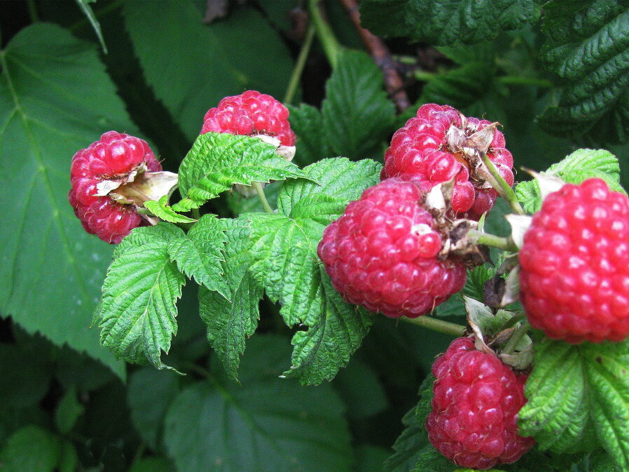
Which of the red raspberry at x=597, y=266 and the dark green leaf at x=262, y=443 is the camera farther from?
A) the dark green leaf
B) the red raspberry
A
